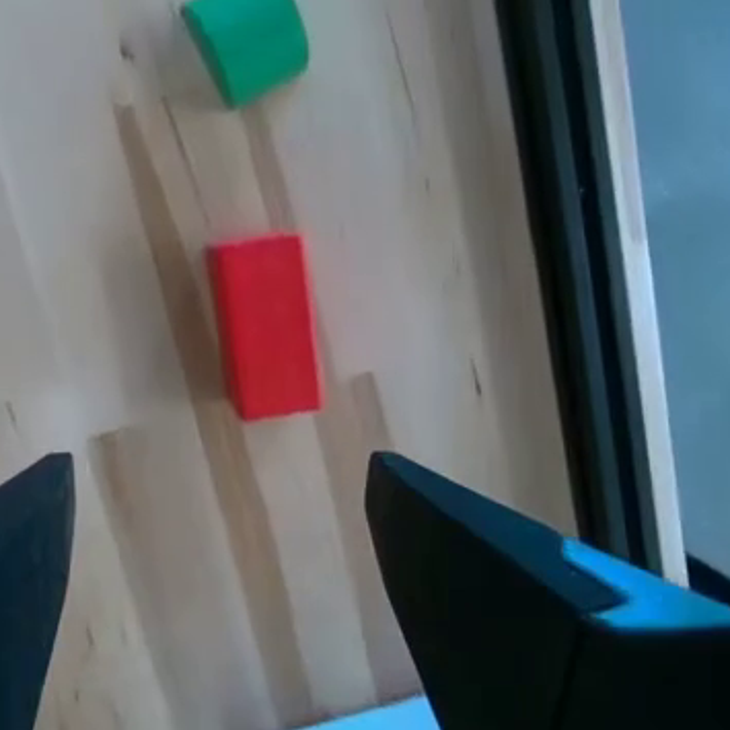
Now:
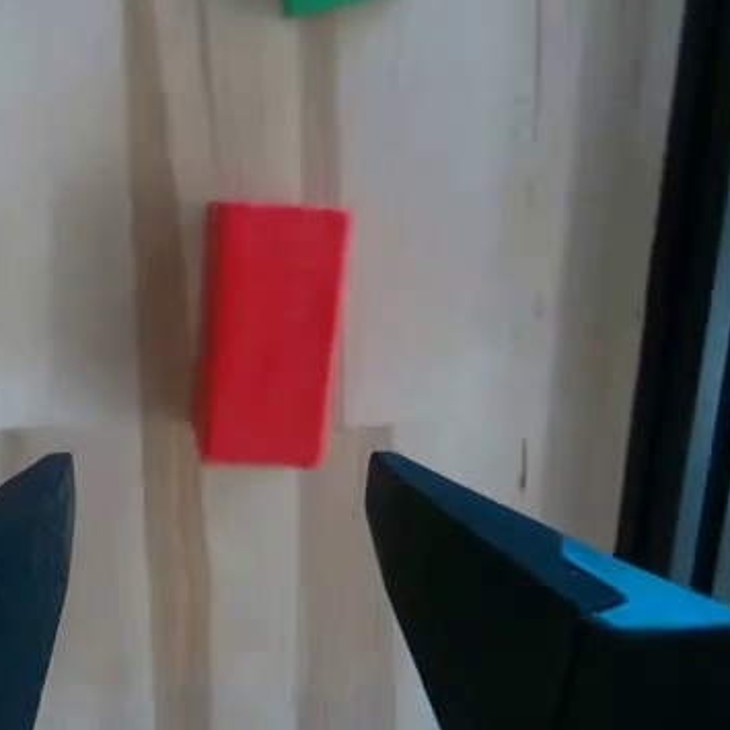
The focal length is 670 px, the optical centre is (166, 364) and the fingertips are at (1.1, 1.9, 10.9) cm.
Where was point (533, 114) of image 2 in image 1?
[414, 133]
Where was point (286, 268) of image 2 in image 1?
[267, 280]
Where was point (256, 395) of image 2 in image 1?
[267, 368]
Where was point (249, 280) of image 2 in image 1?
[246, 294]
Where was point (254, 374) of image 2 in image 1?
[263, 355]
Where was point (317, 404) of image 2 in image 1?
[310, 365]
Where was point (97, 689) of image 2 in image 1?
[203, 615]
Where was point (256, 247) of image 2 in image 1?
[244, 271]
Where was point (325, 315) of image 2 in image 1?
[301, 307]
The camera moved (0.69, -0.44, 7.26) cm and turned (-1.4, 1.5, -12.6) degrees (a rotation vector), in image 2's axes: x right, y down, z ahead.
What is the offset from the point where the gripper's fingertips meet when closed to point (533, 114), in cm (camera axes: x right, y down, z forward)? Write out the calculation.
In image 1: (414, 133)
Lens distortion: small
Corrected for the turn = (414, 133) rotated by (1.4, -1.5, 12.6) degrees = (442, 175)
Shift in x = 442 - 533 = -91 px
Pixels from centre = 442 - 166 = 276 px
Depth = (focal length × move right - pixels from centre × move ahead) / shift = (670 × 0.69 - 276 × 7.26) / (-91) = (462.3 - 2003.76) / (-91) = -1541.46 / (-91) = 16.9 cm
Right of the camera ≈ 9.4 cm
Down from the camera ≈ -6.4 cm
From the fingertips = (right, down, depth) - fingertips = (9.4, -6.4, 16.9) - (1.1, 1.9, 10.9) = (8.3, -8.3, 6.0) cm
Between the fingers? no
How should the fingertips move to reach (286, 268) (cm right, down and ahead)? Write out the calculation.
In image 1: (267, 280)
Lens distortion: small
Corrected for the turn = (267, 280) rotated by (1.4, -1.5, 12.6) degrees = (267, 286)
Shift in x = 267 - 286 = -19 px
Pixels from centre = 267 - 166 = 101 px
Depth = (focal length × move right - pixels from centre × move ahead) / shift = (670 × 0.69 - 101 × 7.26) / (-19) = (462.3 - 733.26) / (-19) = -270.96 / (-19) = 14.3 cm
Right of the camera = (x - centre x) × depth / focal length = (286 - 166) × 14.3 / 670 = 2.6 cm
Down from the camera = (y - centre y) × depth / focal length = (268 - 364) × 14.3 / 670 = -2.0 cm
From the fingertips = (right, down, depth) - fingertips = (2.6, -2.0, 14.3) - (1.1, 1.9, 10.9) = (1.5, -3.9, 3.4) cm
Between the fingers? no
